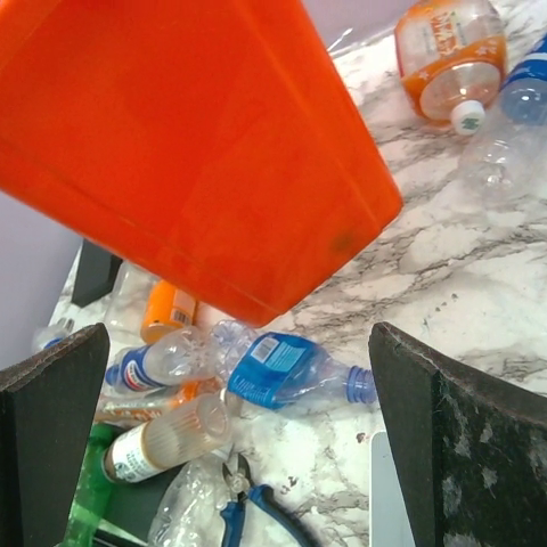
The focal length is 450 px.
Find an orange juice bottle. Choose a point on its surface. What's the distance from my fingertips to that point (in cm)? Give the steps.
Where the fingertips would meet: at (236, 335), depth ≈ 14.9 cm
Orange juice bottle: at (449, 40), depth ≈ 48.0 cm
Forward = object depth - fingertip depth = 48.0 - 14.9 = 33.1 cm
Right of the fingertips ≈ 21.8 cm
Down from the fingertips ≈ -27.6 cm
Straight-line distance = √(forward² + right² + down²) = √(33.1² + 21.8² + (-27.6)²) = 48.3 cm
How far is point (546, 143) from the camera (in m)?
0.41
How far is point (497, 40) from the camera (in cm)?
44.4
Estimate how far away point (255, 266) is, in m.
0.45
